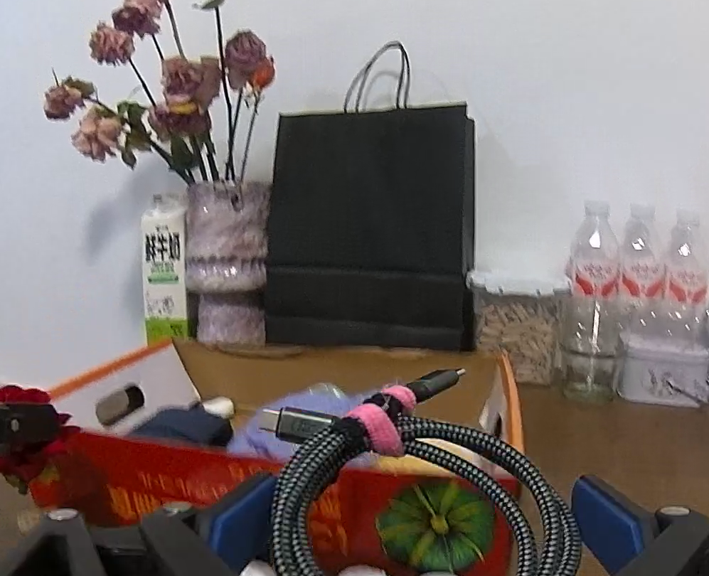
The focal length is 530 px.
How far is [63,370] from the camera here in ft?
3.291

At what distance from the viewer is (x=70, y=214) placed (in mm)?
947

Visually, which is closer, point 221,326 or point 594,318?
point 594,318

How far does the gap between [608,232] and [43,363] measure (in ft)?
3.678

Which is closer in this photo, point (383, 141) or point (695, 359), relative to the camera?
point (695, 359)

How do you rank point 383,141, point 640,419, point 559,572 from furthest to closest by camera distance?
point 383,141 → point 640,419 → point 559,572

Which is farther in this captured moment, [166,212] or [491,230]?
[166,212]

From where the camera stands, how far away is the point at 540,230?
0.672 metres

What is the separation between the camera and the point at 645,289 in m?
0.585

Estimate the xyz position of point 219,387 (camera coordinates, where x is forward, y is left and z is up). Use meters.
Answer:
(0.514, 0.137, -0.097)

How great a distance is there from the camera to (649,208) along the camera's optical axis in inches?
23.58

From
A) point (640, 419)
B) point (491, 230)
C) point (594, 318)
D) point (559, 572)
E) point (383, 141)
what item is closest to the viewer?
point (559, 572)

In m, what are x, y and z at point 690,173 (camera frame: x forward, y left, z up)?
(0.593, -0.438, 0.169)

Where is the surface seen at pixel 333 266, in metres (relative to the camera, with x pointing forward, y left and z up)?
(0.654, 0.026, 0.027)

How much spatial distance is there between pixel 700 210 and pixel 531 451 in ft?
1.437

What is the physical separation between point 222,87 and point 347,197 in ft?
0.748

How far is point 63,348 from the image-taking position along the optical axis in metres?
0.994

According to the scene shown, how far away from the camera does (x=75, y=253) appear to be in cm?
95.2

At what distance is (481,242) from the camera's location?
2.300 ft

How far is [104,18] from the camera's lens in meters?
0.876

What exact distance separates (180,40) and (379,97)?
15.38 inches

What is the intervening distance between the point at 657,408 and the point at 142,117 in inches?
31.12

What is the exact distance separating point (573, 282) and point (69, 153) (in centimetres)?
94.7
